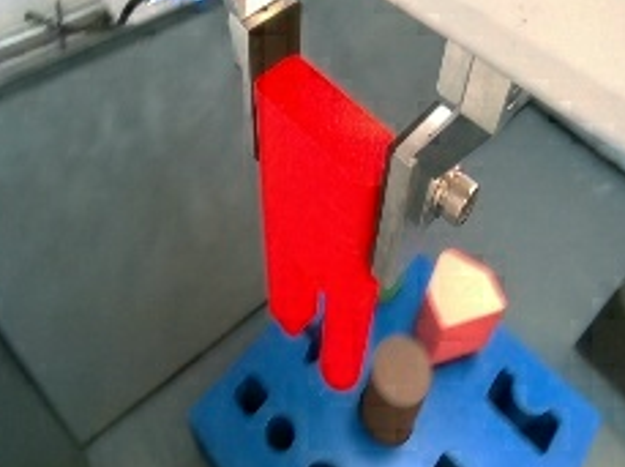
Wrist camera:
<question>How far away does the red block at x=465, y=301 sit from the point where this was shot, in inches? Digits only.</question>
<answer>12.3</answer>
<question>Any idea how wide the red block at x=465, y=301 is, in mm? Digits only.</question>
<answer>52</answer>
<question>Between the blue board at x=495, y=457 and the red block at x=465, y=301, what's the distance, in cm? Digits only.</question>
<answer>8.9</answer>
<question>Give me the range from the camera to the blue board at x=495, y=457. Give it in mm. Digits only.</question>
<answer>312</answer>
